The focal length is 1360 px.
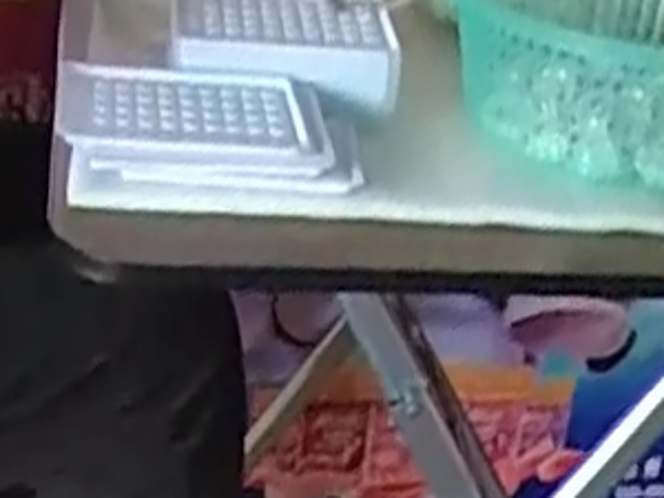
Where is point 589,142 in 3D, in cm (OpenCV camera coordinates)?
(14.6, -6.0, 77.7)

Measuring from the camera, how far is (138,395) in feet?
2.701

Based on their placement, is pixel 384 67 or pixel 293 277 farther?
pixel 384 67

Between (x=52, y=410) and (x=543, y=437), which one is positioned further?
(x=543, y=437)

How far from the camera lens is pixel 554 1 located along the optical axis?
3.220 ft

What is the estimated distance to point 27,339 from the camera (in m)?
0.769

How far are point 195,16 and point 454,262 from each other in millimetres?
224

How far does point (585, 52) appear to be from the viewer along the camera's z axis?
761 mm

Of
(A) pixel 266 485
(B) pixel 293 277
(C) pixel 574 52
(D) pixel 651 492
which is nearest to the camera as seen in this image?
(B) pixel 293 277

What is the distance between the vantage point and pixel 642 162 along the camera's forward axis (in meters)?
0.763

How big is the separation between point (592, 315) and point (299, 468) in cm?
34.6

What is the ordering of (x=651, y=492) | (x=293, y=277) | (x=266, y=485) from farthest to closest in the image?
(x=651, y=492) → (x=266, y=485) → (x=293, y=277)

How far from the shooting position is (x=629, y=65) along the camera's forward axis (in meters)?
0.757

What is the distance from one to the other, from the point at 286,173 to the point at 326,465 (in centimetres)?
79.7

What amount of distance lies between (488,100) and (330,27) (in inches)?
4.09

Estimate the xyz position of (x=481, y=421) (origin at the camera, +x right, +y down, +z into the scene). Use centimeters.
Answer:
(16.2, 18.7, 148.3)

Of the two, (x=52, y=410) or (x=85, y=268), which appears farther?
(x=52, y=410)

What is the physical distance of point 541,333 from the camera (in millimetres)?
1427

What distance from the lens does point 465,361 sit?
1.420 m

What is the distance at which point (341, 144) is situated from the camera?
76.2 cm

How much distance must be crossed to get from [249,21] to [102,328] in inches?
8.04

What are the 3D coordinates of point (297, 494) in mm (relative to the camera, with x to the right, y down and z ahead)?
(-37, 266, 1475)

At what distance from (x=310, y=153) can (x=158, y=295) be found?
4.37 inches
